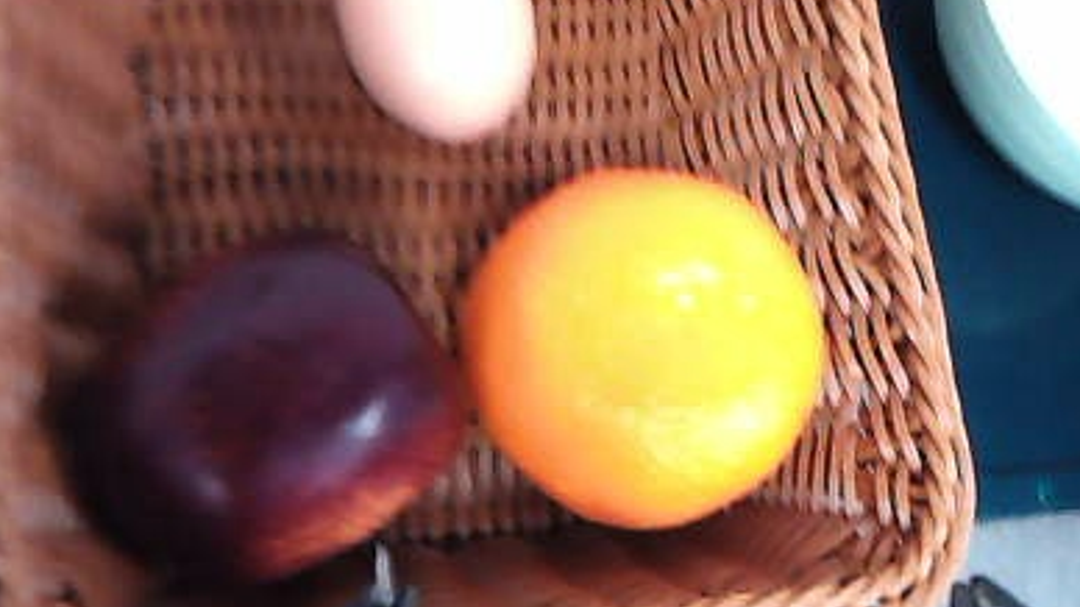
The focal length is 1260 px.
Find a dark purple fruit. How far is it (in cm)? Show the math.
Position in the image: (276, 407)
Endpoints: (116, 530), (408, 307)
Apparent size = √((408 − 116)² + (530 − 307)²) = 367 px
Real size ≈ 6.6 cm
Distance = focal length × real size ÷ apparent size = 1260 × 6.6 ÷ 367 = 22.7 cm
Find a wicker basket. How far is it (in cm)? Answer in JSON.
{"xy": [146, 107], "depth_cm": 28.7}
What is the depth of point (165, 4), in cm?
29.4
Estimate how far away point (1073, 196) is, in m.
0.357
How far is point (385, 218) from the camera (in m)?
0.300
